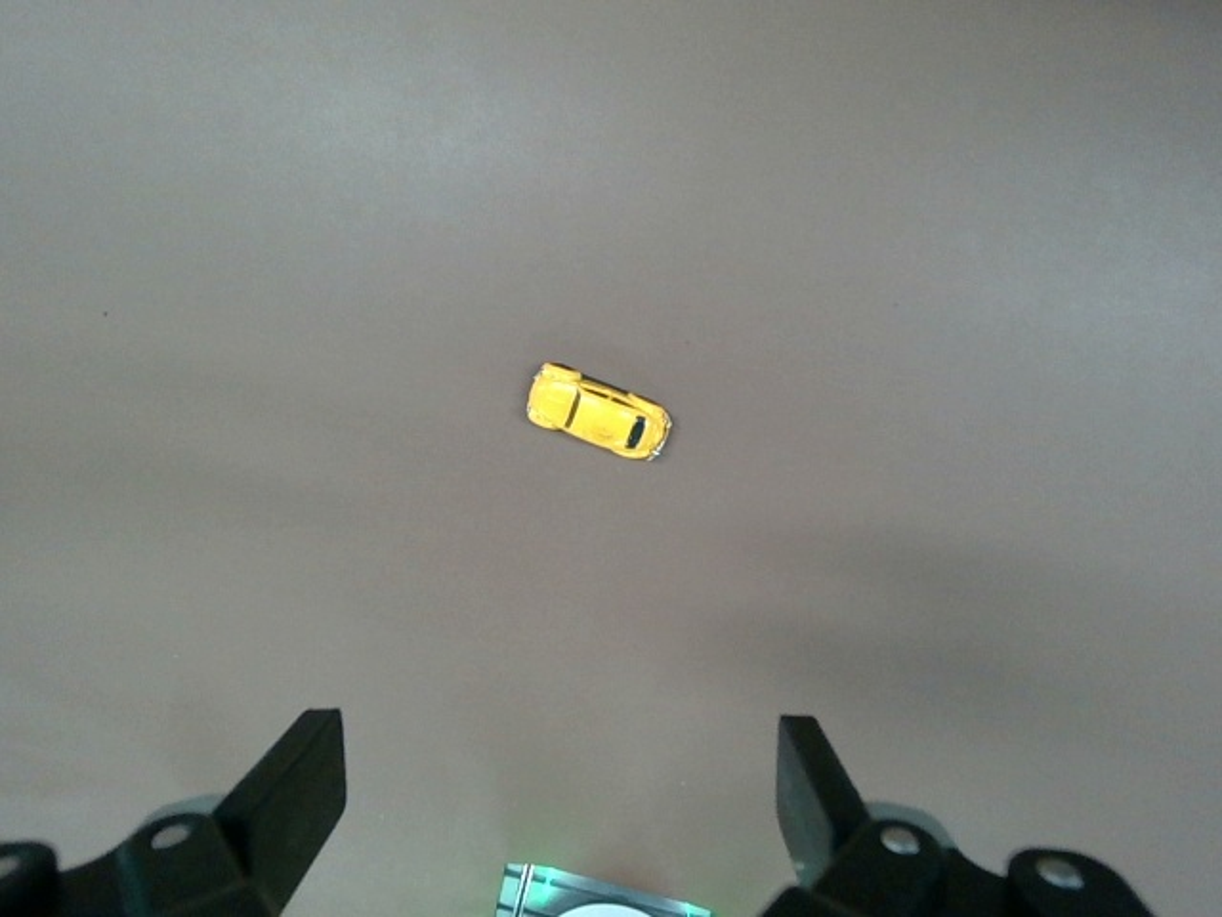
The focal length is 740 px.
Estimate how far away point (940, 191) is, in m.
0.523
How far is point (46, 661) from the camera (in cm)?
66.6
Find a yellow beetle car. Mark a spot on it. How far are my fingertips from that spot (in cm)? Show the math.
Where the fingertips would meet: pixel (567, 730), depth ~ 16.4 cm
Yellow beetle car: pixel (596, 411), depth ~ 54.5 cm
Forward = object depth - fingertip depth = 54.5 - 16.4 = 38.1 cm
Right of the fingertips ~ -0.3 cm
Down from the fingertips ~ -9.6 cm
Straight-line distance = sqrt(forward**2 + right**2 + down**2) = sqrt(38.1**2 + (-0.3)**2 + (-9.6)**2) = 39.3 cm
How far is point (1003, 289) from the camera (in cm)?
53.5
